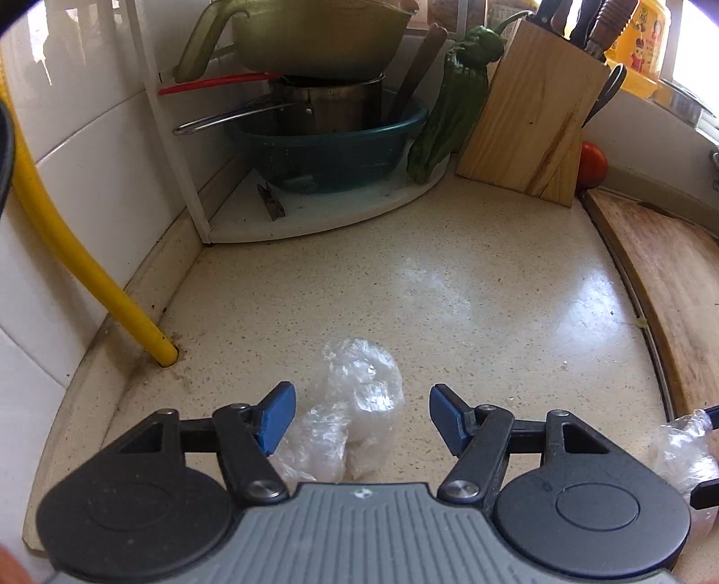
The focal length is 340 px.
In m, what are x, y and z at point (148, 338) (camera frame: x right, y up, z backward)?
(-0.149, -0.022, -0.199)

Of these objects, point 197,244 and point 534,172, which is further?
point 534,172

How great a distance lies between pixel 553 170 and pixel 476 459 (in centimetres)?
37.7

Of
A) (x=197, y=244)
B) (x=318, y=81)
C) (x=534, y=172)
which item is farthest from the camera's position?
(x=534, y=172)

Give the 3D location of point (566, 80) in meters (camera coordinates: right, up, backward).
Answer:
(0.212, 0.236, -0.237)

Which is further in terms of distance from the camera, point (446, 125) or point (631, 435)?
point (446, 125)

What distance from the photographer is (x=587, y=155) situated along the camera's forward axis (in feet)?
1.103

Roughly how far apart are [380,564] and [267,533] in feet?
0.064

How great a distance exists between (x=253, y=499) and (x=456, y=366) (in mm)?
188

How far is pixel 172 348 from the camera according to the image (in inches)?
8.66

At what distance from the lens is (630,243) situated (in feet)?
0.904

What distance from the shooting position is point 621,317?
0.799ft

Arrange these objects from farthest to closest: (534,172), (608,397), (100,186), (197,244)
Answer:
(534,172) → (197,244) → (608,397) → (100,186)

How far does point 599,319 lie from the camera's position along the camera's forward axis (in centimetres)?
24.3

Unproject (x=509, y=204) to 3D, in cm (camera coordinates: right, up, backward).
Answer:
(17.0, 11.9, -34.8)

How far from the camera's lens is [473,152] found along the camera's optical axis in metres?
0.349

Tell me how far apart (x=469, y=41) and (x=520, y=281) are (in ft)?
0.897

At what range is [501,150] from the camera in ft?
1.095

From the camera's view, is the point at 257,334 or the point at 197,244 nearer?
the point at 257,334

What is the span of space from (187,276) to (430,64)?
337mm

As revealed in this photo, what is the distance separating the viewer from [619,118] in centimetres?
32.0

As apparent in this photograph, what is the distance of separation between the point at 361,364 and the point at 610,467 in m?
0.140

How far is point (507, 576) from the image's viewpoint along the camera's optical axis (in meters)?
0.036
